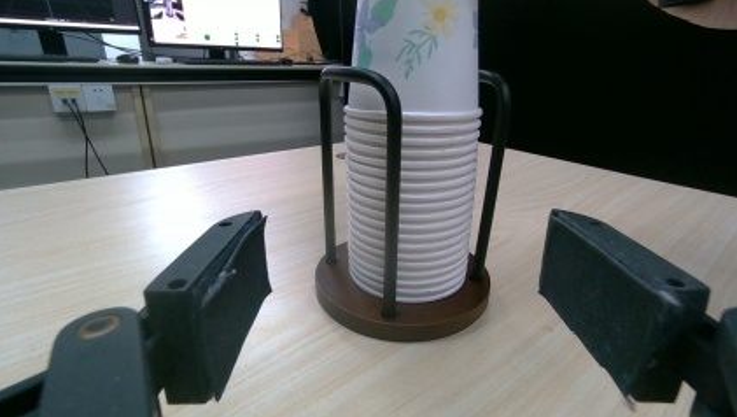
distance from camera to the point at (128, 272)? Measure in centimeters. Answer in a sentence.
The scene depth at the point at (128, 272) is 24.8 cm.
Tell me: the point at (158, 100) or the flowered cup at (417, 42), which is nearer the camera? Answer in a sentence.
Comparing how far the point at (158, 100) and the flowered cup at (417, 42) are from the camera, the nearer is the flowered cup at (417, 42).
How far away from the viewer does the stacked rims at (415, 209) sit? Measure in centimeters. Answer in a sentence.
The photo places the stacked rims at (415, 209) at a depth of 18.7 cm.
How far off is the point at (189, 142) from whoever took this picture? Measure in centimeters. Answer in a sentence.
The point at (189, 142) lies at roughly 151.9 cm from the camera.
In terms of distance from the camera, does the point at (193, 389) exceed the point at (498, 342)? Answer yes or no.
no
Compare the point at (585, 361) with the point at (664, 328): which one is closer to the camera? Answer in a sentence.
In the depth comparison of the point at (585, 361) and the point at (664, 328), the closer one is the point at (664, 328).
In the actual world, the flowered cup at (417, 42) is how far from the stacked rims at (415, 209)? Measure in centimeters. Reply in plain English.
Straight-line distance, the flowered cup at (417, 42) to the stacked rims at (415, 209): 7.6 cm.
